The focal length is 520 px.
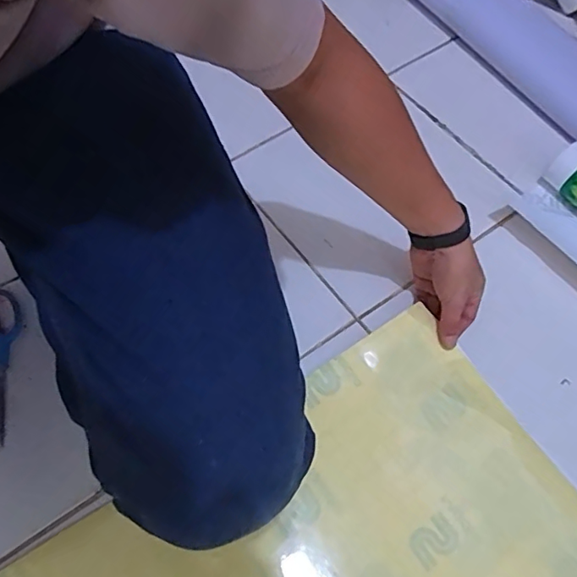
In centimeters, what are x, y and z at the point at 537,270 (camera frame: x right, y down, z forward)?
(31.7, -2.1, 68.4)

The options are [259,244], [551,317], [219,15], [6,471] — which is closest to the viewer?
[219,15]

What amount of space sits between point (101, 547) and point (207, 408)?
12.54 inches

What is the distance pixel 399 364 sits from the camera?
59.8 cm

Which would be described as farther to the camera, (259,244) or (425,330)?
(425,330)

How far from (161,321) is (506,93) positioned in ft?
2.46

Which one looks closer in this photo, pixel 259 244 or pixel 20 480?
pixel 259 244

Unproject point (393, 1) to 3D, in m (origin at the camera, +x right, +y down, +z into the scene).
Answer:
(0.183, -0.501, 0.966)

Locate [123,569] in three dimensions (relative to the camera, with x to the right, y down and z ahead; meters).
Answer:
(-0.162, 0.278, 0.487)

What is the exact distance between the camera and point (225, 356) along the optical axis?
0.30 metres

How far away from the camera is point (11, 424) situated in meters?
0.57

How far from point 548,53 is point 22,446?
2.938ft

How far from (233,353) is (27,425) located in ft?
1.30

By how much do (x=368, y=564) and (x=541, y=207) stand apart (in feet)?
1.71

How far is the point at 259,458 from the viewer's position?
285 millimetres

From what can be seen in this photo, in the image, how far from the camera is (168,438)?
0.28 m

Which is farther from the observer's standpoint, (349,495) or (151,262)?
(349,495)

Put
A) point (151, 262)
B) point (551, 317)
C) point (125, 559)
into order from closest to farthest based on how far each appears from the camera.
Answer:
point (151, 262) → point (125, 559) → point (551, 317)

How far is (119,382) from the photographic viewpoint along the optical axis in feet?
0.94

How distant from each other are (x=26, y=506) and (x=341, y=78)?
0.53 metres

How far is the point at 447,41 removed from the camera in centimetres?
89.5

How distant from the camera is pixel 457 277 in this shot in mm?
560

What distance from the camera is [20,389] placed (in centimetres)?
58.3
